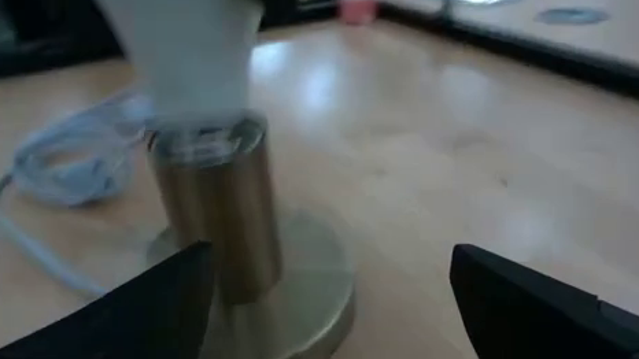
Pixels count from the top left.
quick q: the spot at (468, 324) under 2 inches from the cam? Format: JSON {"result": false}
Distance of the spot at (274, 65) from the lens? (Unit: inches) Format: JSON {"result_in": 18.5}
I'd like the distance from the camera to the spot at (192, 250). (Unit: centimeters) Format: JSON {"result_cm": 9.7}
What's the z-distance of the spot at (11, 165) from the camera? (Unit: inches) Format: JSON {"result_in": 11.9}
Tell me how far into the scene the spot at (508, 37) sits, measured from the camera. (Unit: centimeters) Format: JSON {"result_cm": 43.9}
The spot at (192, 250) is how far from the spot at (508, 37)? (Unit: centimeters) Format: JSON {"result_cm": 42.9}
